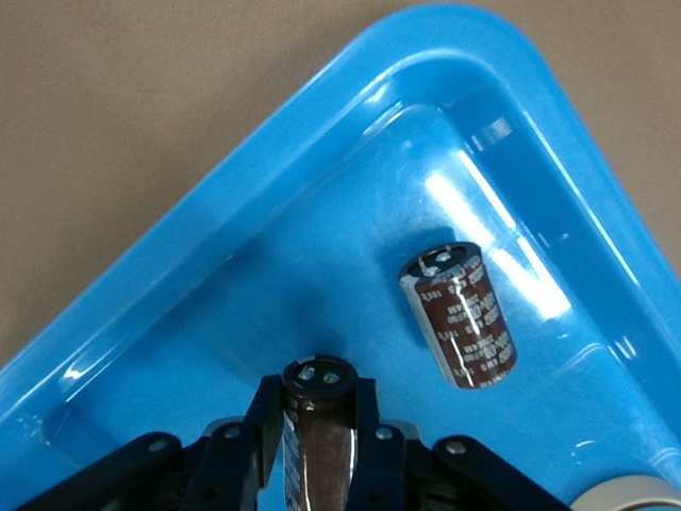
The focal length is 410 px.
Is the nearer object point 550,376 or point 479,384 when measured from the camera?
point 479,384

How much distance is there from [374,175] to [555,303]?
0.092 meters

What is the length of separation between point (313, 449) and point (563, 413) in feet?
0.385

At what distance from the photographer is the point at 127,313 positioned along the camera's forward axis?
0.433 feet

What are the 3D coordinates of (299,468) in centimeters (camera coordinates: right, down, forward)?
(-1.6, 7.4, 14.6)

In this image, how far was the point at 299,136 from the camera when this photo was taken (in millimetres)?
115

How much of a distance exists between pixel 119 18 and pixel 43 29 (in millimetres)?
25

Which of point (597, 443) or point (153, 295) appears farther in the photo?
point (597, 443)

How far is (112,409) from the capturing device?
17.5 centimetres

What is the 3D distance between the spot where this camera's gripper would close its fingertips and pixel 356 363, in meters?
0.026

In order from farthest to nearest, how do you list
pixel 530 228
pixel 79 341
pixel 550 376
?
1. pixel 550 376
2. pixel 530 228
3. pixel 79 341

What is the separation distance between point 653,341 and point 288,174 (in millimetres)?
138

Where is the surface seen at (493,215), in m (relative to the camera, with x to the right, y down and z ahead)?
(0.056, -0.017, 0.154)

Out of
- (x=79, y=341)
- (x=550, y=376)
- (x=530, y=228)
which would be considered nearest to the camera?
(x=79, y=341)

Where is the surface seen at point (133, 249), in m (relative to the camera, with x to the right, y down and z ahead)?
(-0.064, -0.003, 0.124)

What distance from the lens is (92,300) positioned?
0.128m

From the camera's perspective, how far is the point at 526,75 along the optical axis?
111 mm

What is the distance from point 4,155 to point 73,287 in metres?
0.052

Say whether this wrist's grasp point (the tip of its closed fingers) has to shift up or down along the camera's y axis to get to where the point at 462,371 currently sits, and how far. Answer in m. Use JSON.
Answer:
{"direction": "up", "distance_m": 0.022}

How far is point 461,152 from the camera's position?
0.480ft

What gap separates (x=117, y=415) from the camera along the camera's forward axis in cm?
17.6

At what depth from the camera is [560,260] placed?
15.4 cm

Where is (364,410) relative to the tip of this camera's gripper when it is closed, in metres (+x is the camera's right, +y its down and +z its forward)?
(0.017, -0.013, -0.029)

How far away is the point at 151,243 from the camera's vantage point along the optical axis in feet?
0.405

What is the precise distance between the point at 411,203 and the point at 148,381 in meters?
0.130

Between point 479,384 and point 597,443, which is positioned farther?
point 597,443

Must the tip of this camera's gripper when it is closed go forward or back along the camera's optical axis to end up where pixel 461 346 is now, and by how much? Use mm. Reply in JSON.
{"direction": "back", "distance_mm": 21}
